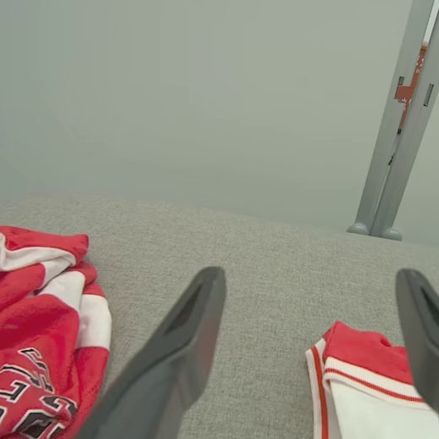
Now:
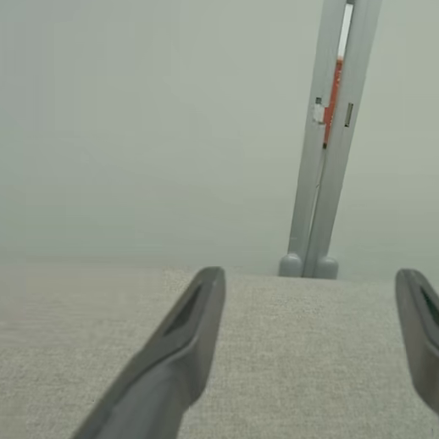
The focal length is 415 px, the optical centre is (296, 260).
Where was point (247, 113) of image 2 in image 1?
[334, 88]
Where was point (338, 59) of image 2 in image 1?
[423, 45]
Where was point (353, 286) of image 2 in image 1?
[423, 247]
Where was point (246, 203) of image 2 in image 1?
[322, 173]
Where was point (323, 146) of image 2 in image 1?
[400, 124]
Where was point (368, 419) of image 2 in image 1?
hidden
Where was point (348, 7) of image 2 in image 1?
out of view
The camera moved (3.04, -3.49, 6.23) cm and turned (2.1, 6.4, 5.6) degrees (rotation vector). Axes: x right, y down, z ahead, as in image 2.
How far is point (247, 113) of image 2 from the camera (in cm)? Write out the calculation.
Match in image 1: (334, 88)
Lens distortion: small
Corrected for the turn = (334, 88) rotated by (-2.1, -6.4, -5.6) degrees = (271, 105)
Disparity in x = 271 - 247 = 24 px
Pixels from centre = 271 - 296 = -25 px
Depth = (focal length * move right - pixels from centre * move ahead) / disparity = (415 * 3.04 - (-25) * 6.23) / 24 = (1261.6 - (-155.75)) / 24 = 1417.35 / 24 = 59.1 cm
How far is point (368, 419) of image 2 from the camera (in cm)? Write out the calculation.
Match in image 1: hidden, so can't triangulate
Depth by eye ≈ 24.4 cm
